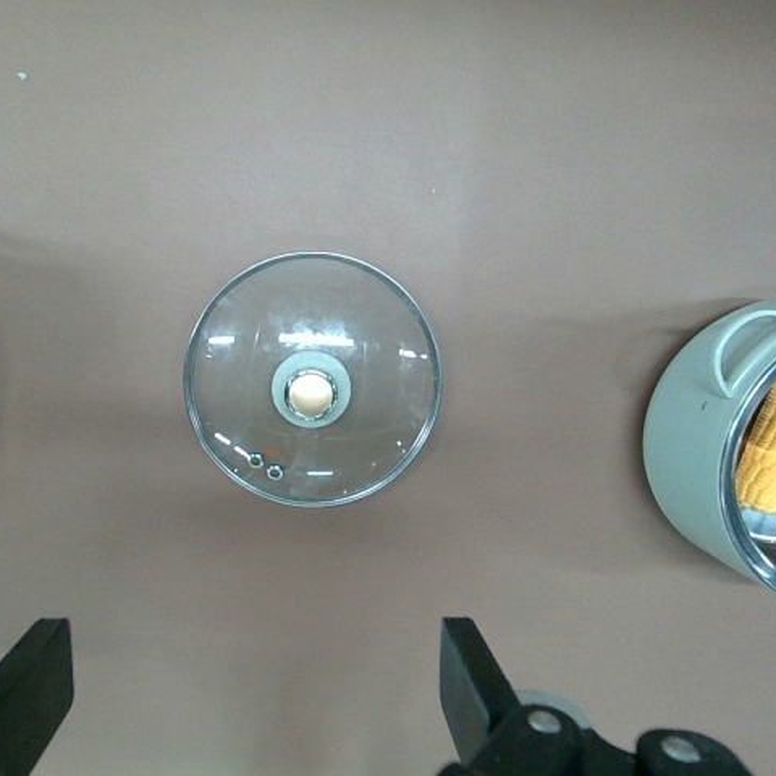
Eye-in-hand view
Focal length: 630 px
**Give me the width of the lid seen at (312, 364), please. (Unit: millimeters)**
238 millimeters

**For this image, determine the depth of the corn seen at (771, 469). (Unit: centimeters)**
50.2 centimeters

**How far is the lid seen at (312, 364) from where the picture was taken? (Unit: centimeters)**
55.6 centimeters

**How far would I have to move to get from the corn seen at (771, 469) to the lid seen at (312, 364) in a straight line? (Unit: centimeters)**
38.4 centimeters

